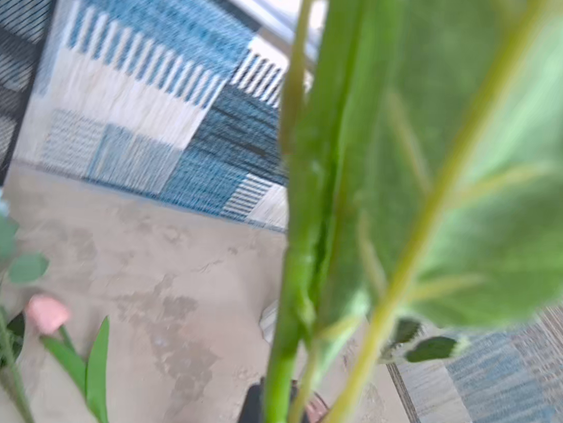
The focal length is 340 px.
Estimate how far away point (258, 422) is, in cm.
7.8
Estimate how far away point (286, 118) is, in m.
0.085
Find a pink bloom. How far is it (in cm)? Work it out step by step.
Position in the image: (46, 311)
Opposite edges: (31, 298), (60, 326)
Size in the image = √((60 − 31)² + (326 − 298)²) = 40 px
True size ≈ 4.3 cm
Distance = focal length × true size ÷ size in the image = 340 × 4.3 ÷ 40 = 36.5 cm
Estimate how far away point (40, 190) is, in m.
0.507
